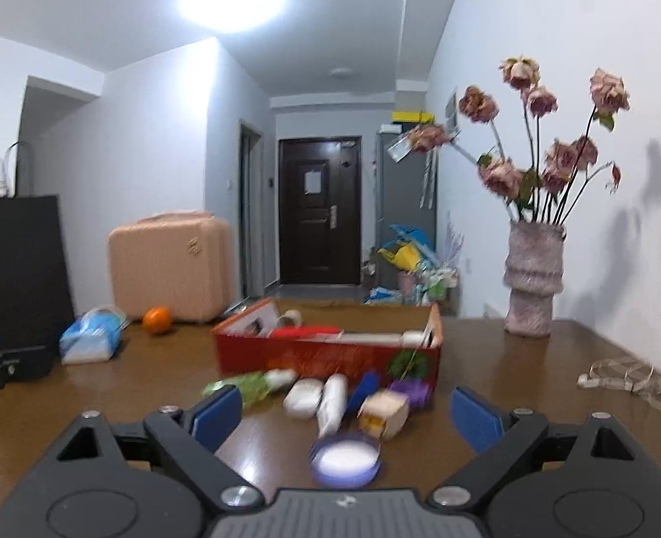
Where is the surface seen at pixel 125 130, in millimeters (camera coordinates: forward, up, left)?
(2899, 1363, 1963)

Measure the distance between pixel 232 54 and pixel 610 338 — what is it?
382.6 centimetres

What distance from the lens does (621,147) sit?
1.841 ft

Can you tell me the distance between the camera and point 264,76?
383.0 centimetres

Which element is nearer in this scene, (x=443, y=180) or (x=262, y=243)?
(x=443, y=180)

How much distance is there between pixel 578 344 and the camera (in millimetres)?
605

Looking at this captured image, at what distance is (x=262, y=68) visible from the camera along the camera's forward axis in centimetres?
361.2

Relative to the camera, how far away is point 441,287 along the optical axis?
2177 millimetres

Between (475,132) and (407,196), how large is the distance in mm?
1389

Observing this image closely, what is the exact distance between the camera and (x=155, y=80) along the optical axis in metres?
2.82

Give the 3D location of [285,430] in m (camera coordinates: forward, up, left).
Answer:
(0.373, -0.178, 0.052)

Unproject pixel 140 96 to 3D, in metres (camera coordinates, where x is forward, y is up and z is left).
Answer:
(2.848, 1.691, 1.820)

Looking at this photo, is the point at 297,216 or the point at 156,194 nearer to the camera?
the point at 156,194

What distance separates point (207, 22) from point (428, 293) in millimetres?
2842

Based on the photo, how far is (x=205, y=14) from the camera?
2.32 m

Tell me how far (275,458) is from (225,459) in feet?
0.17

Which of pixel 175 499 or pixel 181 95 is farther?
pixel 181 95

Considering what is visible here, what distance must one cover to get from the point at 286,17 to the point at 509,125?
2.30 meters

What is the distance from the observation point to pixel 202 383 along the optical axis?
19.25 inches

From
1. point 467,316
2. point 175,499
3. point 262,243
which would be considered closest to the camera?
point 175,499

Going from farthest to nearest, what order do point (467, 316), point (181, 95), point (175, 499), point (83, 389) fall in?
point (181, 95), point (467, 316), point (83, 389), point (175, 499)

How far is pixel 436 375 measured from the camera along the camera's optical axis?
44.6cm

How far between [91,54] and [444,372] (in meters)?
3.88
